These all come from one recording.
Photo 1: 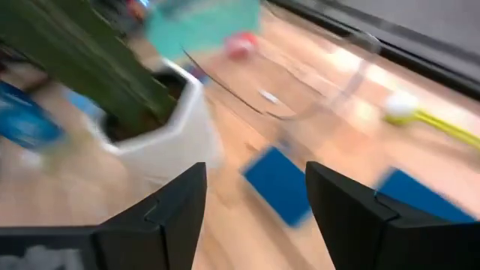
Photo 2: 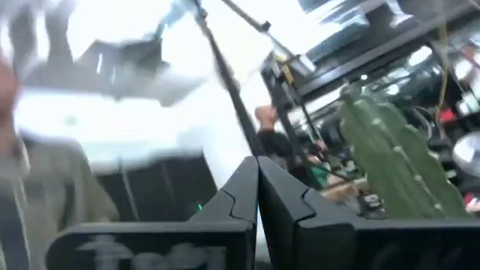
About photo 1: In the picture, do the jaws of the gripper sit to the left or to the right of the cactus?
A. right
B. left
A
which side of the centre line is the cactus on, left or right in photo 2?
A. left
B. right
B
